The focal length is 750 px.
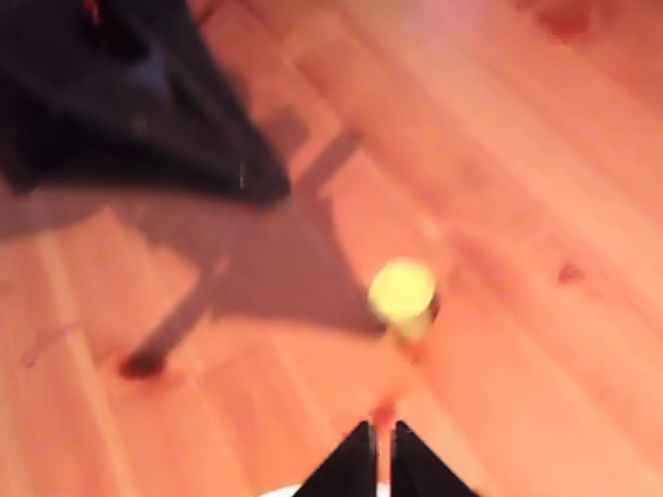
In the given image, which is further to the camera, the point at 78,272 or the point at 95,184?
the point at 78,272

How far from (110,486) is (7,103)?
8.36 inches

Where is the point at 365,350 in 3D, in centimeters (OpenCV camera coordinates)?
(1.7, 5.1, 37.2)

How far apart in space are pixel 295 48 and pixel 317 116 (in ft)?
0.24

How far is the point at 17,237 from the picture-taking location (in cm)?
48.6

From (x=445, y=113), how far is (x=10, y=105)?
0.942ft

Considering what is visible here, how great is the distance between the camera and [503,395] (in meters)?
0.34

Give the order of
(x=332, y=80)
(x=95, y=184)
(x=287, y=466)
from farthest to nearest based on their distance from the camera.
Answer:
(x=332, y=80) → (x=287, y=466) → (x=95, y=184)

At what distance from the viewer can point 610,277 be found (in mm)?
362

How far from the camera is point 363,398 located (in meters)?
0.36

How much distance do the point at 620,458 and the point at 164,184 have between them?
0.719ft

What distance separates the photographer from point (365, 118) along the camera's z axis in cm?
47.1

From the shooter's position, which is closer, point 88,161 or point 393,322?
point 88,161

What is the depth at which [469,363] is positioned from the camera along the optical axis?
1.159 ft

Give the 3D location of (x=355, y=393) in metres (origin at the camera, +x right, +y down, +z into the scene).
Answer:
(0.012, 0.070, 0.359)

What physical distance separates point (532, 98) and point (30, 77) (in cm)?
31.5

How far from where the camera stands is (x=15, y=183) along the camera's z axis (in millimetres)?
235

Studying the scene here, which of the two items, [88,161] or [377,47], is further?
[377,47]

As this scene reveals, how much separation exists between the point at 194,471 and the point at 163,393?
49 mm

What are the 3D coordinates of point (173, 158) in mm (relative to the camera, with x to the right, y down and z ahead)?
(-46, -26, 223)

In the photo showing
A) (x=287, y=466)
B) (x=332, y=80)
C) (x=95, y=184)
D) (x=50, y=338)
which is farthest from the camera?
(x=332, y=80)

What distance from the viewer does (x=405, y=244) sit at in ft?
1.33

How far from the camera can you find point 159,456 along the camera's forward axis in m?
0.37
